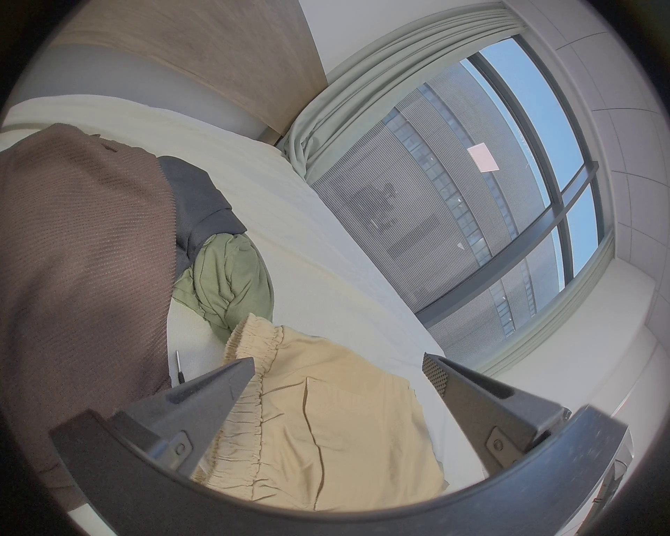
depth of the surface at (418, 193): 41.9 in
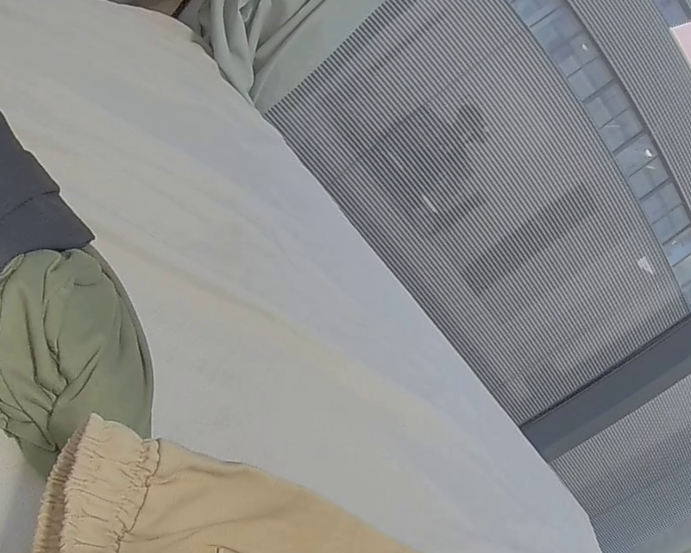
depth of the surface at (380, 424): 19.2 in
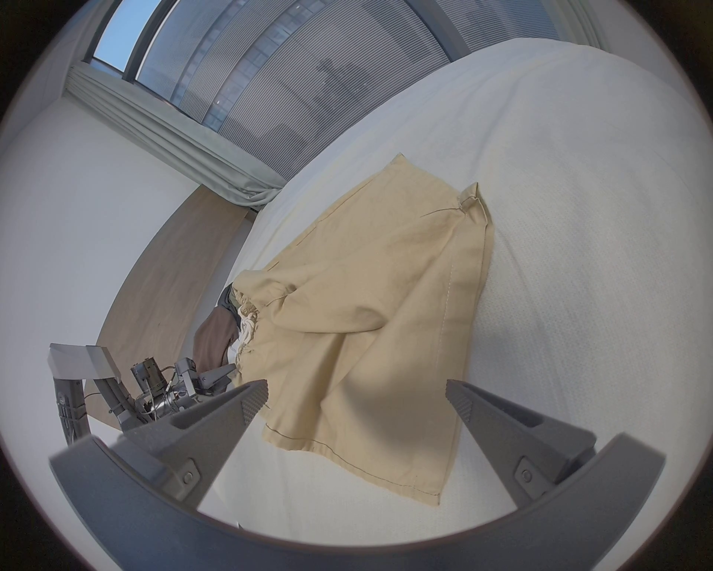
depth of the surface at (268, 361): 11.1 in
